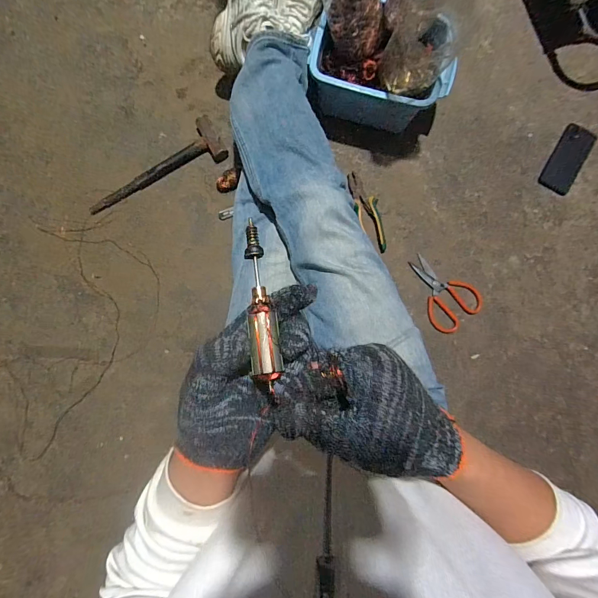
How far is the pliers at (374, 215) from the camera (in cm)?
79.5
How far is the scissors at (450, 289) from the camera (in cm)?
79.9
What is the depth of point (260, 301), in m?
0.233
